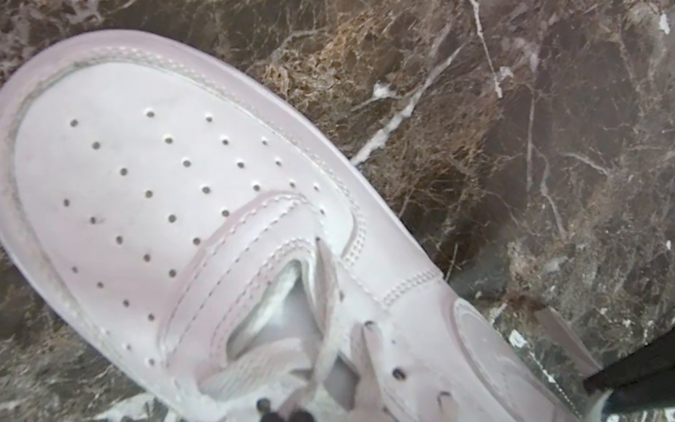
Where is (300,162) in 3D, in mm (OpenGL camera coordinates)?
(-13, 15, -153)

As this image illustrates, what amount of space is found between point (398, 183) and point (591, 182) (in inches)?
4.81

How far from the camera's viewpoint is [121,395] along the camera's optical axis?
0.575 ft

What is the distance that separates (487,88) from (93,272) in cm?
19.0

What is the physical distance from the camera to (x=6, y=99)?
129 mm

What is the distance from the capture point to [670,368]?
0.585 ft

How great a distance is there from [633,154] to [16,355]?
312mm

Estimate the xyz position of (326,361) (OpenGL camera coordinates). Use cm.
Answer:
(-0.4, -3.4, -12.5)

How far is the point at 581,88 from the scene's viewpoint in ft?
0.880

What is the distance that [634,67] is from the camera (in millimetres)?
286

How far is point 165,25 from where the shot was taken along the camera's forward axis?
168mm

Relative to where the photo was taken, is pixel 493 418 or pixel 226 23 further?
pixel 226 23

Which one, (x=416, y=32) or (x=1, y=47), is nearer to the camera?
(x=1, y=47)

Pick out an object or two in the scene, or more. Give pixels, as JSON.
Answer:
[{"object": "flat lace strand", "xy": [328, 309]}]

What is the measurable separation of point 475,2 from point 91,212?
0.626 ft

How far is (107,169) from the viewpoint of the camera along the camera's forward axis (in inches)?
5.13

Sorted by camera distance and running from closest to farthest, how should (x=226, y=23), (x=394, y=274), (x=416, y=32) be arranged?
1. (x=394, y=274)
2. (x=226, y=23)
3. (x=416, y=32)

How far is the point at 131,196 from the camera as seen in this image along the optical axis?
130 millimetres
